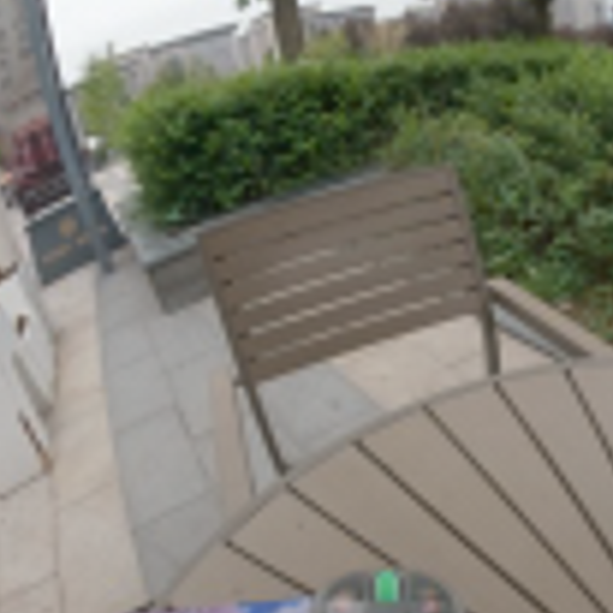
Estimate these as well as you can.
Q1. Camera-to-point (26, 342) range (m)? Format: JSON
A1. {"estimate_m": 2.48}

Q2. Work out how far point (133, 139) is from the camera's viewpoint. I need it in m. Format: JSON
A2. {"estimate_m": 3.16}

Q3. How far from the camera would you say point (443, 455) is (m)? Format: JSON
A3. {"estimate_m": 0.42}

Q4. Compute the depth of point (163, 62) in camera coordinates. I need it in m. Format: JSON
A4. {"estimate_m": 4.75}

